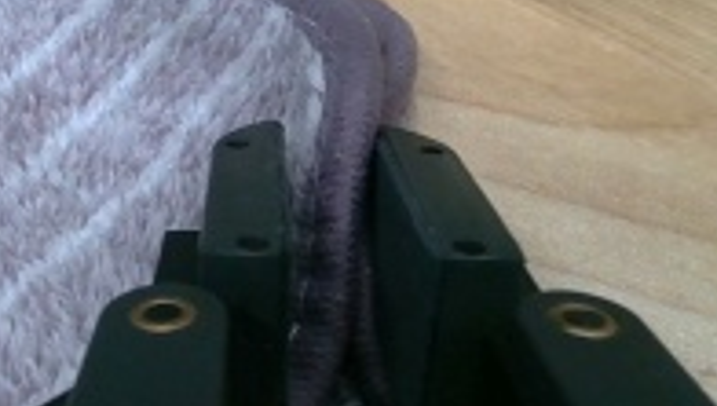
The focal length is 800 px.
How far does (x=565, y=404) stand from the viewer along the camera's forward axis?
0.206 feet

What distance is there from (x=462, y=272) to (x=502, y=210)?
0.048 meters

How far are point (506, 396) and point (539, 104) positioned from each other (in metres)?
0.069

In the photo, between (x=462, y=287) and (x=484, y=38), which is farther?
(x=484, y=38)

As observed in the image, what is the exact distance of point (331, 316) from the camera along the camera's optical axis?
8.9 centimetres

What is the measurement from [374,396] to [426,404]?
1.3 centimetres

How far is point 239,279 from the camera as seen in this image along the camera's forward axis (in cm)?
7.4

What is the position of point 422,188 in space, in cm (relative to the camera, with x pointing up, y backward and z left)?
(0.2, -8.7, -0.7)

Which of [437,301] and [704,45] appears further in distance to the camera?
[704,45]

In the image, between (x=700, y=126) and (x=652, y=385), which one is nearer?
(x=652, y=385)

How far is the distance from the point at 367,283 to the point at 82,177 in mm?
41

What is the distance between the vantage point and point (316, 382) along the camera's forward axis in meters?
0.088

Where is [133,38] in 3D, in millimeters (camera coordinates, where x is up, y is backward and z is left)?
(25, -115, 34)

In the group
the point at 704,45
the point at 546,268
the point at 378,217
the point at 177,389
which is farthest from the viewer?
the point at 704,45

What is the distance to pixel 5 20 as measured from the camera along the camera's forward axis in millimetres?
116

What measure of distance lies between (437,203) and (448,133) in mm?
45

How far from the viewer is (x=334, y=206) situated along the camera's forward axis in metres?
0.095

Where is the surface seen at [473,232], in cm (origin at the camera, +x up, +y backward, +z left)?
(-0.3, -7.9, -1.1)

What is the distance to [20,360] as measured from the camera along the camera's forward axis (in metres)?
0.091

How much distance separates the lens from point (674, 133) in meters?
0.129

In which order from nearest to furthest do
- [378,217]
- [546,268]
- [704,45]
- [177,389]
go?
[177,389] < [378,217] < [546,268] < [704,45]

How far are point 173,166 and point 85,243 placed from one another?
15mm

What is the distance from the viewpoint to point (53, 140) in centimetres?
10.6
